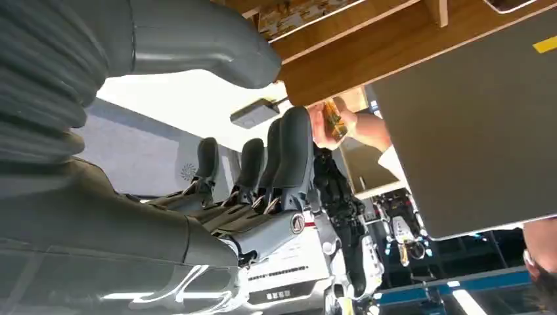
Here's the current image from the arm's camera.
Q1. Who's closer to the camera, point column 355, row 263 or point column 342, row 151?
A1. Point column 355, row 263.

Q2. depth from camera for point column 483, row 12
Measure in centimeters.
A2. 15.0 cm.

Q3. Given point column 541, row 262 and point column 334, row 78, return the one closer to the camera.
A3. Point column 334, row 78.

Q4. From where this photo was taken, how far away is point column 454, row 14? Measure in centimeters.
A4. 15.6 cm.

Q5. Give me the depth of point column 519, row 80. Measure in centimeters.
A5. 24.9 cm.

